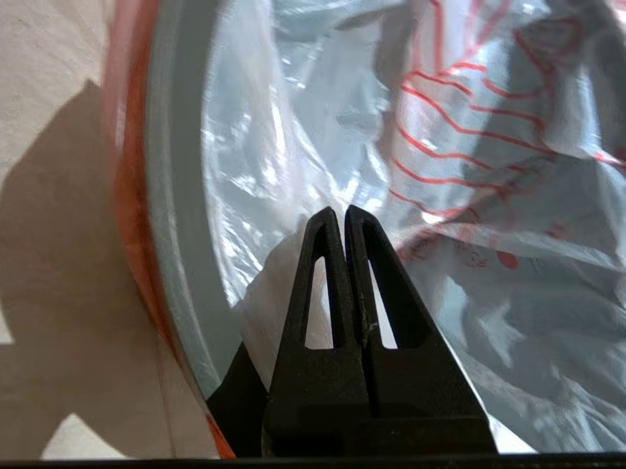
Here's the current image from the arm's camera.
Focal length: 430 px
Hey, which is nearer the camera, the spot at (57, 38) or the spot at (490, 359)?
a) the spot at (490, 359)
b) the spot at (57, 38)
a
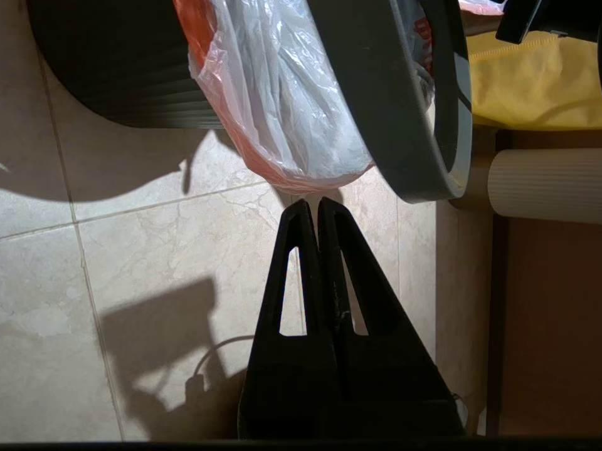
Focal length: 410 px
Hey, which is nearer the camera, the spot at (0, 360) or the spot at (486, 275)?
a) the spot at (486, 275)
b) the spot at (0, 360)
b
